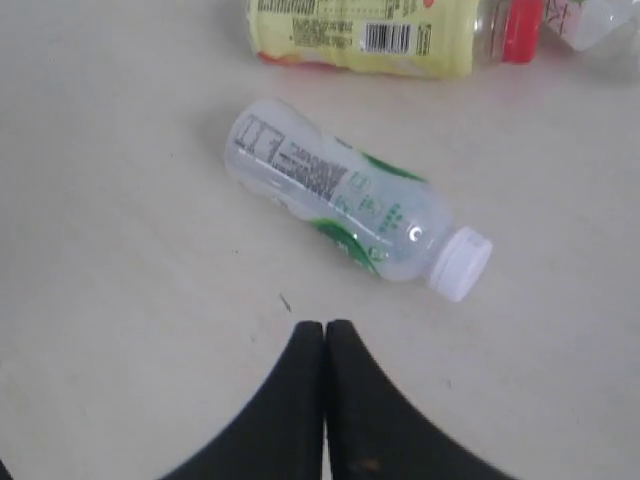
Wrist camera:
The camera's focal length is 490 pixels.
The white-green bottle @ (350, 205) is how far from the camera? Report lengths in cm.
28.7cm

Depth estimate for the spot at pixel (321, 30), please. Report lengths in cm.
34.4cm

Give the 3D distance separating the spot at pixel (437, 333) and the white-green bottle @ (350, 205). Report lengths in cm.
9.8cm

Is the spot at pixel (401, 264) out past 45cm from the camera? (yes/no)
No

